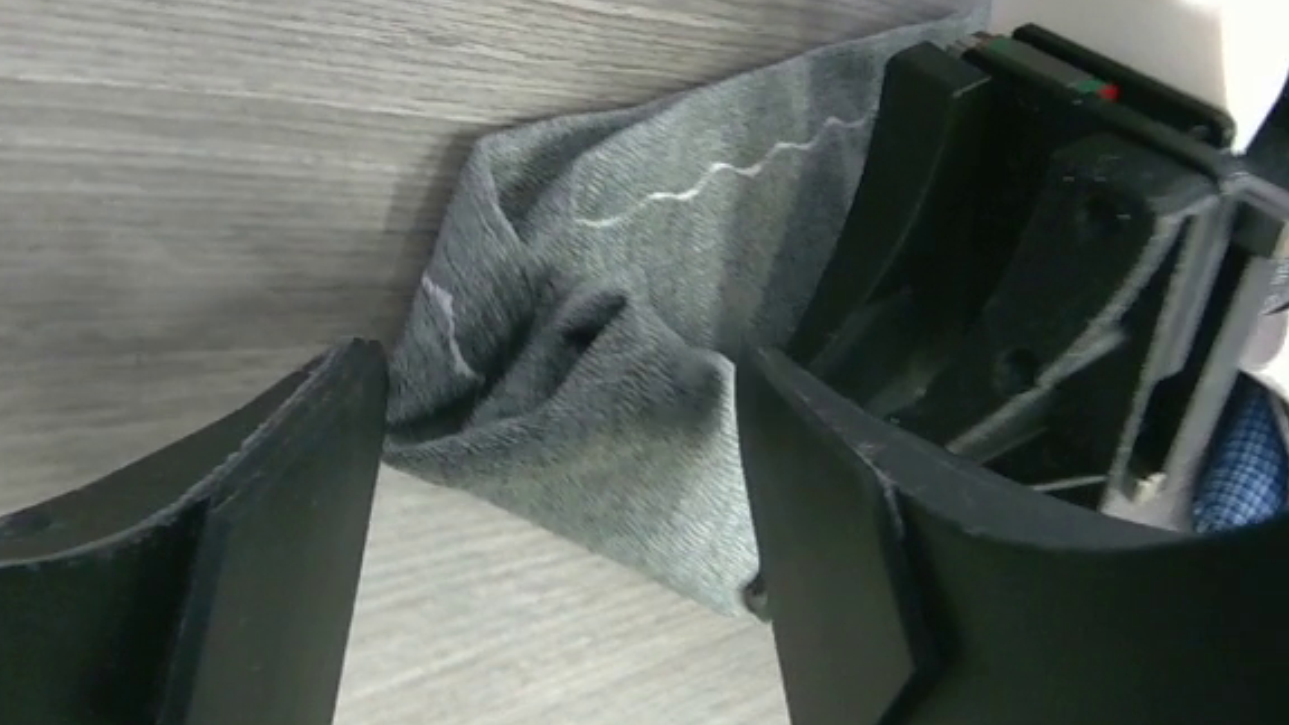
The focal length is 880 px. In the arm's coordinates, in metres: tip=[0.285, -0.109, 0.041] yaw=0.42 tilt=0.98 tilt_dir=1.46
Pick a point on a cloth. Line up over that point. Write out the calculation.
Cloth: pixel (625, 249)
Where the gripper would land: (493, 349)
Error right in the picture ≈ 0.035 m
Error up in the picture ≈ 0.017 m
Picture right, in the arm's axes = (cos(yaw), sin(yaw)) = (cos(0.42), sin(0.42)) = (0.913, 0.408)
Picture up, in the arm's axes = (-sin(yaw), cos(yaw)) = (-0.408, 0.913)
Move = error right × picture right + error up × picture up = 0.035 × (0.913, 0.408) + 0.017 × (-0.408, 0.913) = (0.025, 0.030) m
New position = tip + move = (0.285, -0.109) + (0.025, 0.030) = (0.310, -0.079) m
Length of the move = √(0.025² + 0.030²) = 0.039 m
Already lined up (within 0.02 m)? 0.039 ≥ 0.02, so no
